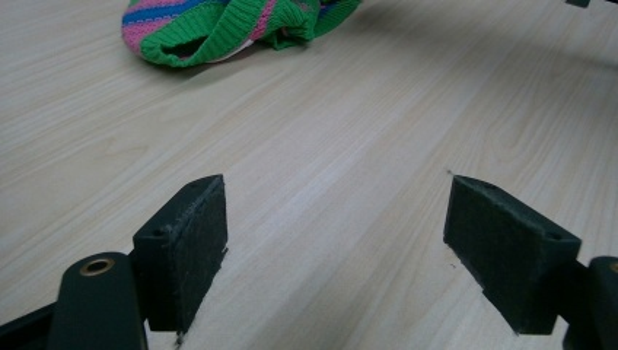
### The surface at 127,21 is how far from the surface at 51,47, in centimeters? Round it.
7 cm.

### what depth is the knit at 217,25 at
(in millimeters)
215 mm.

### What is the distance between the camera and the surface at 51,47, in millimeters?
247 mm.

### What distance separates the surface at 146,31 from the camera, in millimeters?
226 mm.

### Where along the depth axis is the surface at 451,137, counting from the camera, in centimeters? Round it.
20 cm.

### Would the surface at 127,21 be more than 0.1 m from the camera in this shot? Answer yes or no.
Yes.

